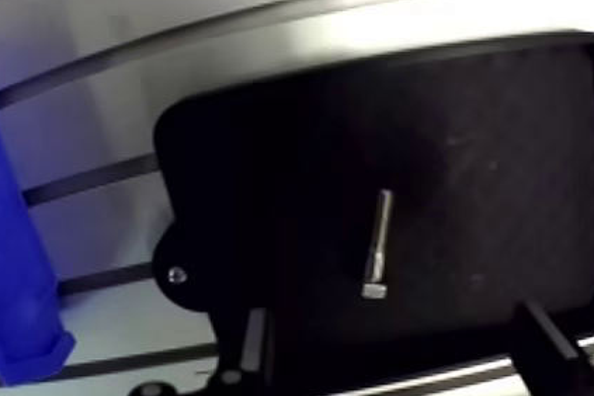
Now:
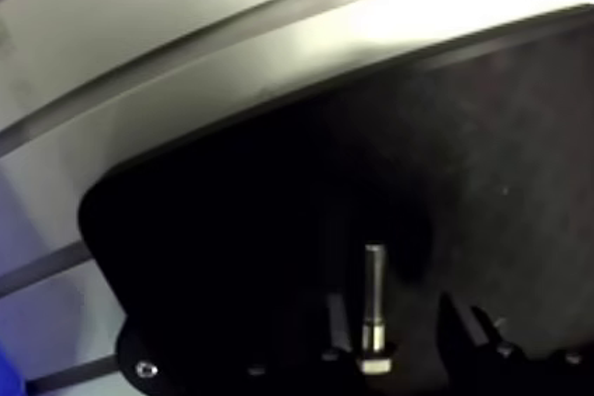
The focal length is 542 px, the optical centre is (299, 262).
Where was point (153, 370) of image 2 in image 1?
[183, 276]
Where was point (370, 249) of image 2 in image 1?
[382, 192]
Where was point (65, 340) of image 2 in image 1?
[106, 245]
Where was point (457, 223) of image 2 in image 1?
[451, 186]
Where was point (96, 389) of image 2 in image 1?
[123, 294]
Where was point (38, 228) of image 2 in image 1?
[110, 139]
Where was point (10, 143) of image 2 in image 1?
[97, 67]
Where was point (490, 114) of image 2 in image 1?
[488, 103]
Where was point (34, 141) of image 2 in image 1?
[121, 66]
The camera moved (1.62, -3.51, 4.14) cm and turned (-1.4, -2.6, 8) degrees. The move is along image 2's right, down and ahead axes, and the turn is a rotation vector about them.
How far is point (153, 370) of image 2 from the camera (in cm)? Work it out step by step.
Match in image 1: (183, 276)
Lens distortion: too large to triangulate
Estimated depth ≈ 20.3 cm
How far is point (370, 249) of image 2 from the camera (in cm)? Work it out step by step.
Match in image 1: (382, 192)
Lens distortion: small
With the camera's turn undone = (382, 192) rotated by (1.4, 2.6, -8) degrees = (396, 165)
Shift in y = 165 − 249 = -84 px
Pixels from centre = 165 − 262 = -97 px
Depth = (focal length × move down − pixels from centre × move ahead) ÷ shift = (542 × (-3.51) − (-97) × 4.14) ÷ (-84) = (-1902.42 − (-401.58)) ÷ (-84) = -1500.84 ÷ (-84) = 17.9 cm
